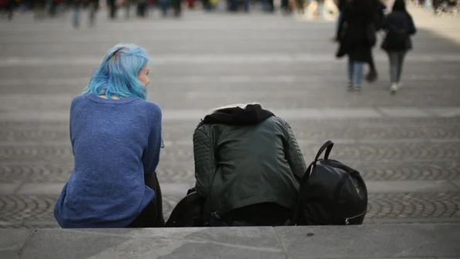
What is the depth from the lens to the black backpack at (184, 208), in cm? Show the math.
Edges: (164, 225), (203, 225)
Real size across the view ≈ 23.3 cm
Size in the image = 203 − 164 = 39 px
Focal length ≈ 720 px
Distance = focal length × real size / size in the image = 720 × 23.3 / 39 = 430.2 cm
